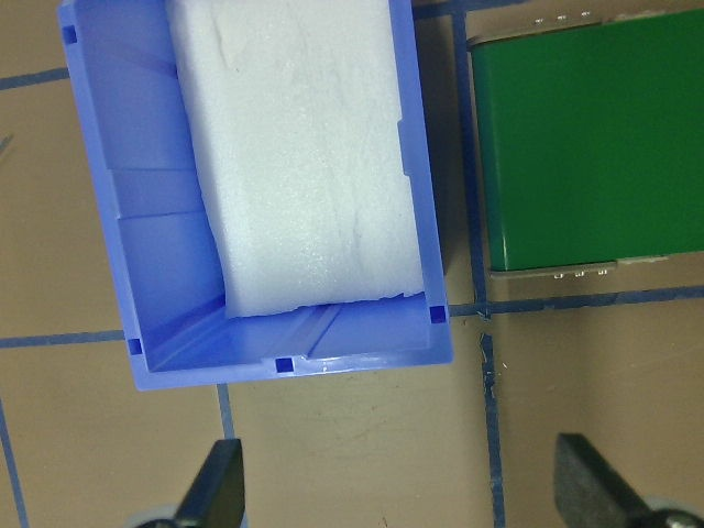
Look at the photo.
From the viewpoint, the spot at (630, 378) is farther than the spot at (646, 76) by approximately 9.9 cm.
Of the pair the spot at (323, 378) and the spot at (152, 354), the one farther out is the spot at (323, 378).
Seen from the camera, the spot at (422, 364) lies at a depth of 29.5 cm.
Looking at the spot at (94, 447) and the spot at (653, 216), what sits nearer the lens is the spot at (653, 216).
